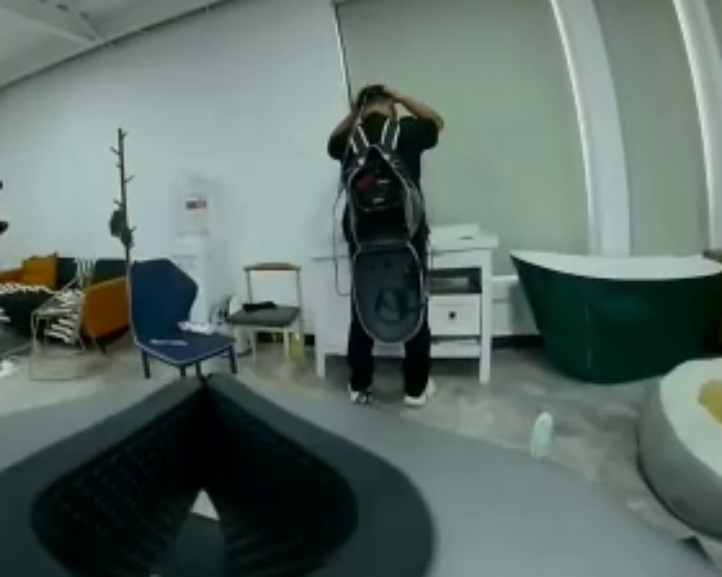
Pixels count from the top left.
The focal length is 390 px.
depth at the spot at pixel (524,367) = 247 centimeters.
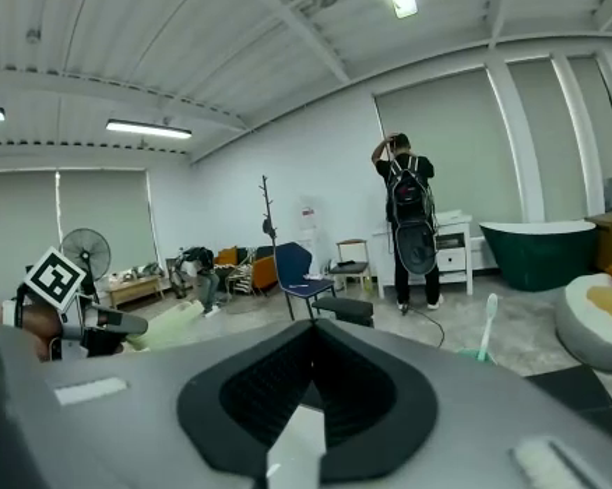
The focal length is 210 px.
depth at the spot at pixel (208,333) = 214 centimeters.
